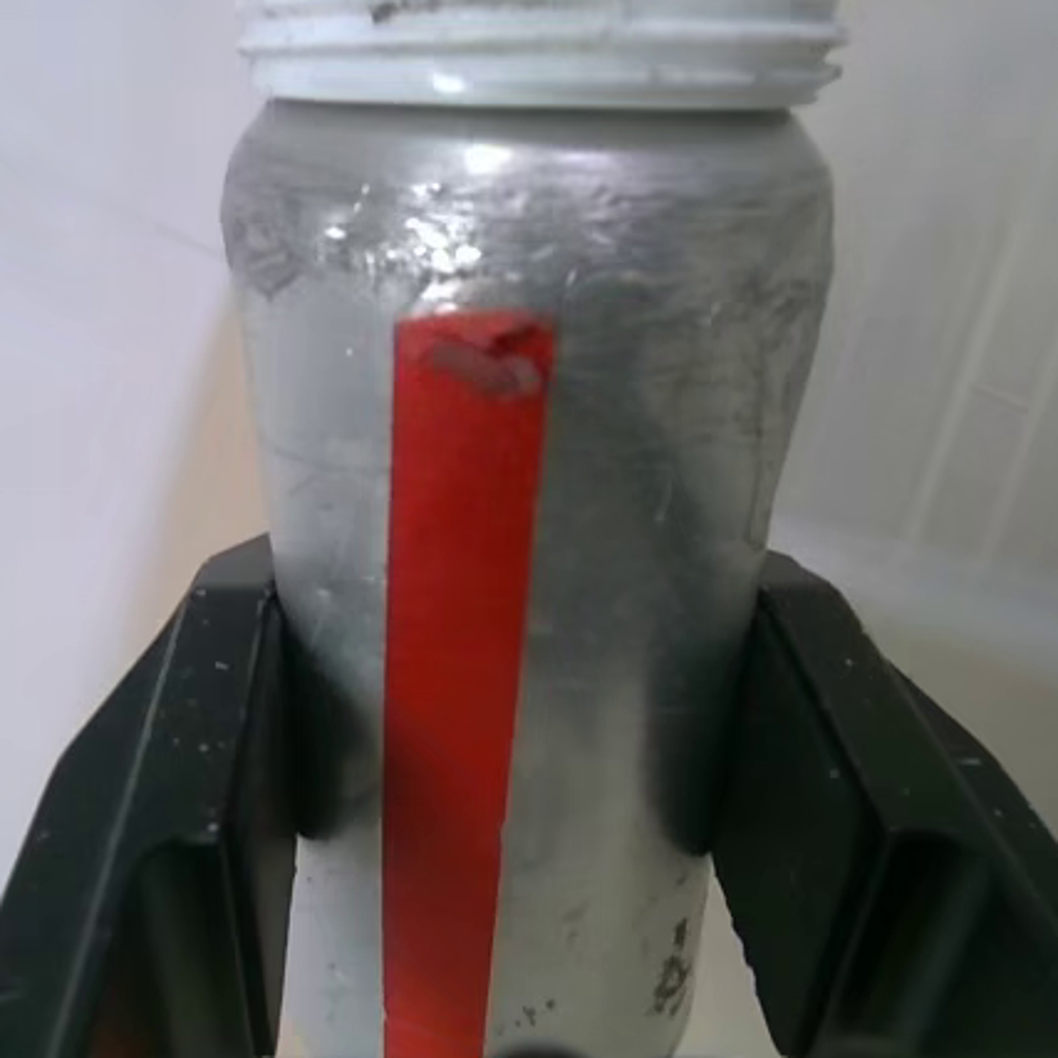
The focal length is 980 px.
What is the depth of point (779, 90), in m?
0.06
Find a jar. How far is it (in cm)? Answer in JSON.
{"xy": [524, 578], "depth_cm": 6.3}
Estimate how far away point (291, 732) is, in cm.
8.0
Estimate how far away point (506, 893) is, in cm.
7.6
